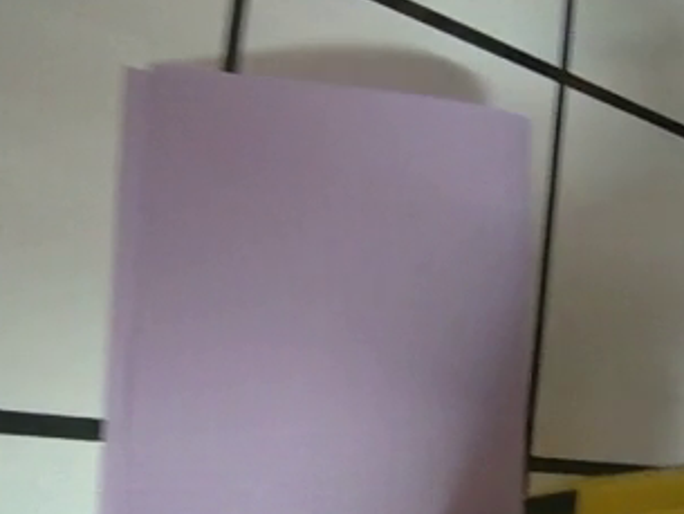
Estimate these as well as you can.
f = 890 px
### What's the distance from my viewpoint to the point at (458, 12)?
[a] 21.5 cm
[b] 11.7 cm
[a]

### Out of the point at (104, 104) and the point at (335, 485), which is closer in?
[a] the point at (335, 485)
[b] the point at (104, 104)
[b]

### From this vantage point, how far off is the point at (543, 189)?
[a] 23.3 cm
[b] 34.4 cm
[a]

